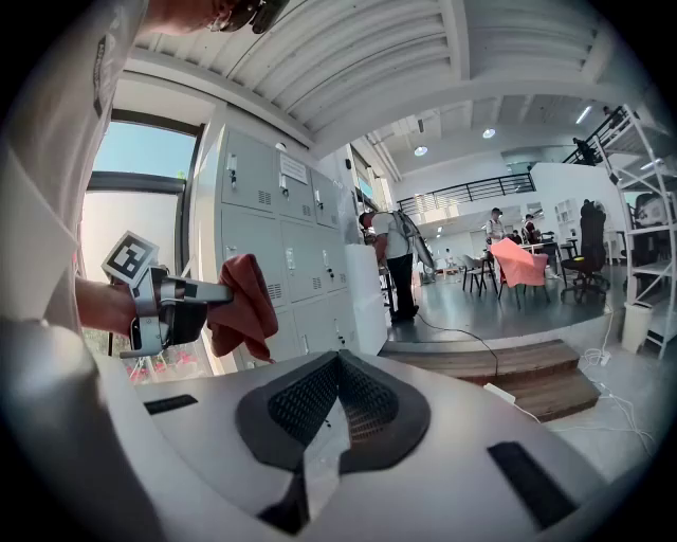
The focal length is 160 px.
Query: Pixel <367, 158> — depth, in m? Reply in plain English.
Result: From where the picture was taken, pixel <367, 158> is about 4.66 m away.
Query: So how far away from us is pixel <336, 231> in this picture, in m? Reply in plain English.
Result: The image puts pixel <336, 231> at a depth of 1.20 m.
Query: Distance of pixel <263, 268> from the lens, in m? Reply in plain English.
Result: From where the picture was taken, pixel <263, 268> is about 0.65 m away.
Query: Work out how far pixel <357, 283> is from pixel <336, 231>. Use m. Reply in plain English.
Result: The distance from pixel <357, 283> to pixel <336, 231> is 0.44 m.
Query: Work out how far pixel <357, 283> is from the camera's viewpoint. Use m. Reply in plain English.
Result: The estimated depth of pixel <357, 283> from the camera is 1.27 m.
